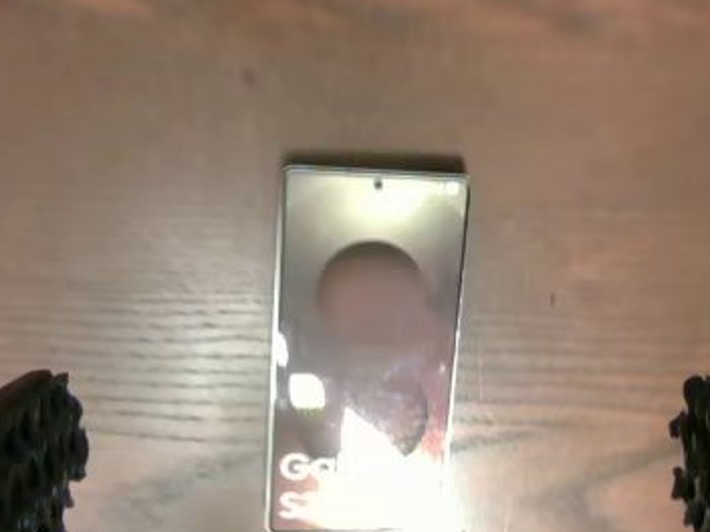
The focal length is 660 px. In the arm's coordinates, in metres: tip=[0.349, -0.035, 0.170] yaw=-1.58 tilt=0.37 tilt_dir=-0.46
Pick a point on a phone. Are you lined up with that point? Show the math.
Phone: at (370, 220)
Going straight down, the gripper lands at: (320, 212)
Offset right in the image ≈ 0.020 m
Offset up in the image ≈ -0.003 m
Image right, in the arm's axes = (cos(yaw), sin(yaw)) = (cos(-1.58), sin(-1.58)) = (-0.009, -1.000)
Image up, in the arm's axes = (-sin(yaw), cos(yaw)) = (1.000, -0.009)
Move = offset right × image right + offset up × image up = 0.020 × (-0.009, -1.000) + (-0.003) × (1.000, -0.009) = (-0.003, -0.020) m
Target = tip + move = (0.349, -0.035) + (-0.003, -0.020) = (0.346, -0.055) m
Length of the move = √((-0.003)² + (-0.020)²) = 0.02022 m
Lined up (within 0.02 m)? 0.02022 ≥ 0.02, so no
